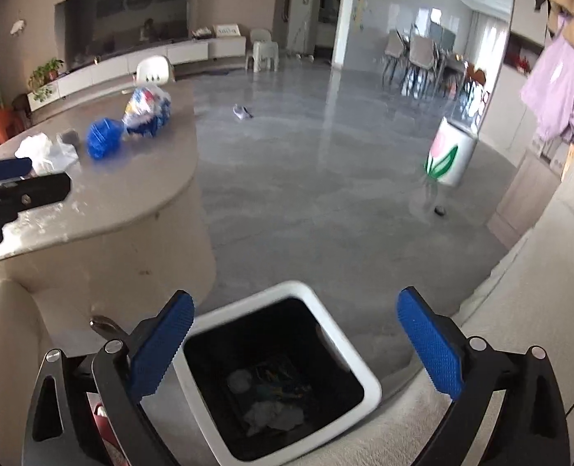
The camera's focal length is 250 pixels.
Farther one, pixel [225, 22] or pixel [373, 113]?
pixel [225, 22]

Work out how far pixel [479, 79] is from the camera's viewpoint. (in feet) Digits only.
10.9

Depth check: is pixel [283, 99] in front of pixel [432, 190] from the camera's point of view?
no

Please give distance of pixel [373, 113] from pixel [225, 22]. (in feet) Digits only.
7.1

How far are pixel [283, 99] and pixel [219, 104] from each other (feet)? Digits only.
1.7

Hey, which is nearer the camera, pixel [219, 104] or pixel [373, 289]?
pixel [373, 289]

